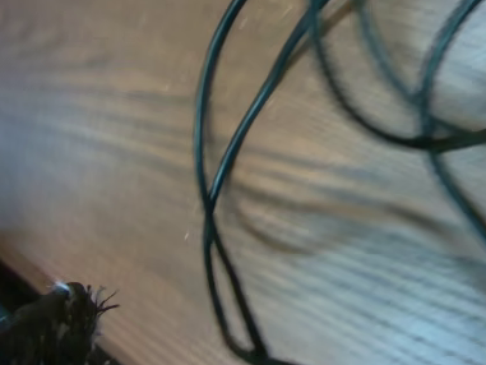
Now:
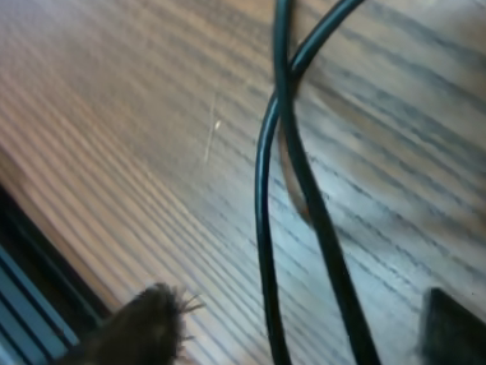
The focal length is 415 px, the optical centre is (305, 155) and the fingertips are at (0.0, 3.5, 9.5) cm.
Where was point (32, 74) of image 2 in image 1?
[76, 234]
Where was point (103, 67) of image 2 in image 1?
[116, 218]
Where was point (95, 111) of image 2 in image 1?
[116, 248]
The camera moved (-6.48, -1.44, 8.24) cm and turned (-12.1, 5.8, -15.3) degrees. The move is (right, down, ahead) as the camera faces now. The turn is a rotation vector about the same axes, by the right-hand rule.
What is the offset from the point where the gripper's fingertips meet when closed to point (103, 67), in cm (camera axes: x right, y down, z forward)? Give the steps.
Same point in image 1: (116, 218)
Lens distortion: small
Without the rotation = (116, 218) rotated by (12.1, -5.8, 15.3) degrees = (64, 71)
Disparity in x = 64 - 103 = -39 px
Pixels from centre = 64 - 305 = -241 px
Depth = (focal length * move right - pixels from centre * move ahead) / disparity = (415 * (-6.48) - (-241) * 8.24) / (-39) = (-2689.2 - (-1985.84)) / (-39) = -703.36 / (-39) = 18.0 cm
Right of the camera = (x - centre x) * depth / focal length = (103 - 305) * 18.0 / 415 = -8.8 cm
Down from the camera = (y - centre y) * depth / focal length = (67 - 155) * 18.0 / 415 = -3.8 cm
From the fingertips = (right, down, depth) - fingertips = (-8.8, -3.8, 18.0) - (0.0, 3.5, 9.5) = (-8.8, -7.3, 8.5) cm
Would closing now pinch that exact spot? no
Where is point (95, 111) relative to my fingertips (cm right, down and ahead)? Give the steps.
Same point in image 1: (116, 248)
Lens distortion: small
Without the rotation = (116, 248) rotated by (12.1, -5.8, 15.3) degrees = (59, 102)
Disparity in x = 59 - 95 = -36 px
Pixels from centre = 59 - 305 = -246 px
Depth = (focal length * move right - pixels from centre * move ahead) / disparity = (415 * (-6.48) - (-246) * 8.24) / (-36) = (-2689.2 - (-2027.04)) / (-36) = -662.16 / (-36) = 18.4 cm
Right of the camera = (x - centre x) * depth / focal length = (95 - 305) * 18.4 / 415 = -9.3 cm
Down from the camera = (y - centre y) * depth / focal length = (111 - 155) * 18.4 / 415 = -2.0 cm
From the fingertips = (right, down, depth) - fingertips = (-9.3, -2.0, 18.4) - (0.0, 3.5, 9.5) = (-9.3, -5.5, 8.9) cm
Would closing now pinch that exact spot? no
